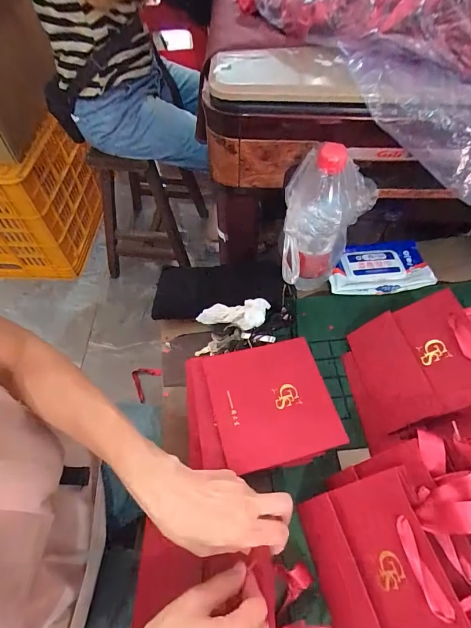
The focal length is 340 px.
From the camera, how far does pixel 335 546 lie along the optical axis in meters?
0.325

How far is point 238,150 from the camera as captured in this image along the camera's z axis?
1.344ft

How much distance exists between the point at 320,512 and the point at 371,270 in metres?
0.363

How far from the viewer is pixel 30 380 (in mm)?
331

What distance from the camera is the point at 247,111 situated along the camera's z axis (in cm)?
38.1

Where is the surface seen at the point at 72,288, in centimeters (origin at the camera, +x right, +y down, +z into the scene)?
(-56.5, -8.7, 117.7)

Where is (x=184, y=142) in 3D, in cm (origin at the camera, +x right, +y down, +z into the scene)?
(-11.5, -39.0, 77.5)

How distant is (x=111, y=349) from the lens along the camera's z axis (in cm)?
103.8

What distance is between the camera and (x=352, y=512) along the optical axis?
12.70 inches

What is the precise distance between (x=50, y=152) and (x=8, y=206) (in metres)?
0.277

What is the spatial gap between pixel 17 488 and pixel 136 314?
75.8cm

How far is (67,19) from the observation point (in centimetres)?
65.3

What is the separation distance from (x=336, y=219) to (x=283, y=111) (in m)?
0.133

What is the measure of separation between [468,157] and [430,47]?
132 millimetres

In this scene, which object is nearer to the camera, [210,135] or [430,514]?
[430,514]

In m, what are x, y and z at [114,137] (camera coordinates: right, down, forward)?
(-0.277, -0.404, 0.779)

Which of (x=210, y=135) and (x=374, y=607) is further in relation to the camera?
(x=210, y=135)

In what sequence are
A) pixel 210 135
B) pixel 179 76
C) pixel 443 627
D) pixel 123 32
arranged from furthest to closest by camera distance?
pixel 179 76 > pixel 123 32 > pixel 210 135 > pixel 443 627

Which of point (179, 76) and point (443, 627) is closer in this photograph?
point (443, 627)

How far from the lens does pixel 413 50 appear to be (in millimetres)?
371

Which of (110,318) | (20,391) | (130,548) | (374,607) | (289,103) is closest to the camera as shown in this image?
(374,607)

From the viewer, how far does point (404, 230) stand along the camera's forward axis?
55.7 centimetres

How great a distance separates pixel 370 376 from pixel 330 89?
0.341 meters
